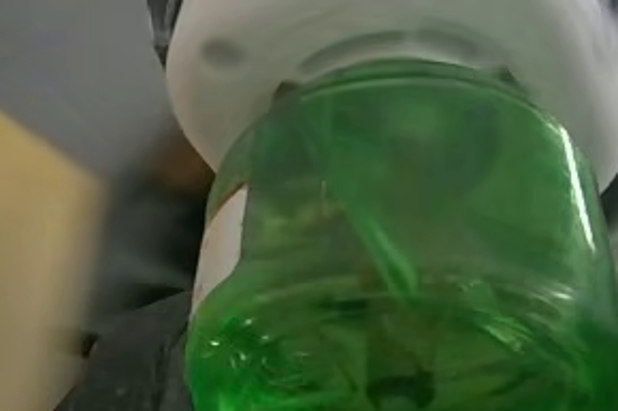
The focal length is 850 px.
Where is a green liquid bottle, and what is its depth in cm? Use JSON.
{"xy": [408, 333], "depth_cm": 6.8}
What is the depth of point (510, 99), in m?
0.077
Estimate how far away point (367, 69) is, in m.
0.077
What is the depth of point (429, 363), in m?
0.070
